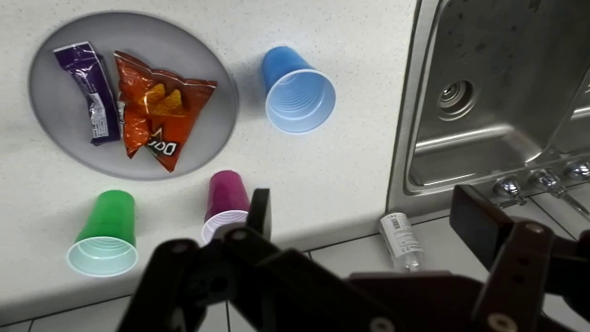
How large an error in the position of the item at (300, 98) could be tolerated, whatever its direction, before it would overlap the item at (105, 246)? 273 millimetres
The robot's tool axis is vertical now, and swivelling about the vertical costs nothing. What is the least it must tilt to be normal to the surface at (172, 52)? 0 degrees
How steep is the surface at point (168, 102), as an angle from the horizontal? 19 degrees
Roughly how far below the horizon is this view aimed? 49 degrees
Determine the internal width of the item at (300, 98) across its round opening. 85 millimetres
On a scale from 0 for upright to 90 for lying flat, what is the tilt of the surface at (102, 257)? 46 degrees
